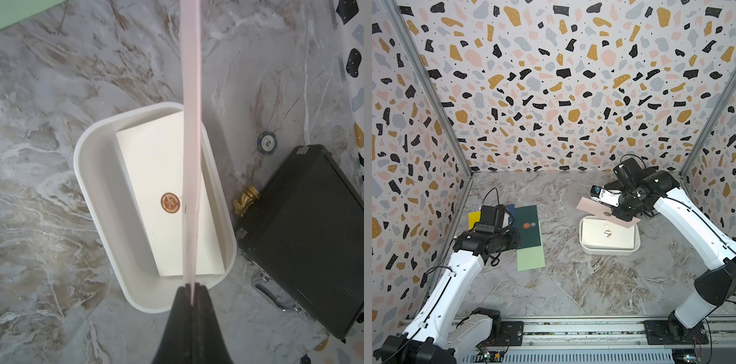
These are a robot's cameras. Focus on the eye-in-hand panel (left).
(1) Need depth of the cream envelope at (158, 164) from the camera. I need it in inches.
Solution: 11.0 inches
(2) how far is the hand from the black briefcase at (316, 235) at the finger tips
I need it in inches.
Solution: 12.6 inches
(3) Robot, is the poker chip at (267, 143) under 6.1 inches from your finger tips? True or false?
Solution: False
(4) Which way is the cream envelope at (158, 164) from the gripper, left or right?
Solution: Left
